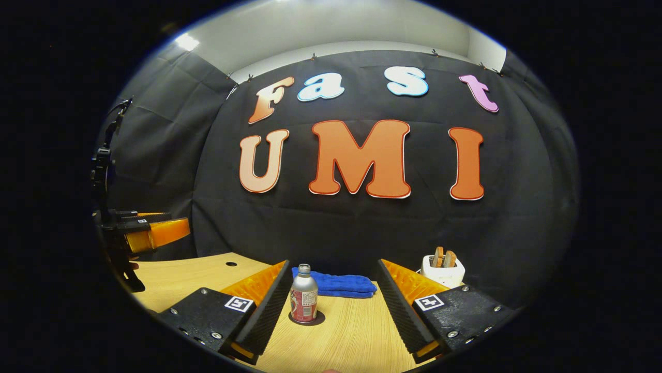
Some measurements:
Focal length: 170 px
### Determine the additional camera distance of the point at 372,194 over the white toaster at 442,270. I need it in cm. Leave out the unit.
20.2

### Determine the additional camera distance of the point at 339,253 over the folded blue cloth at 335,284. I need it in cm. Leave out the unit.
8.7

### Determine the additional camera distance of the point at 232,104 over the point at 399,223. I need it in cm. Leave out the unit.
33.3

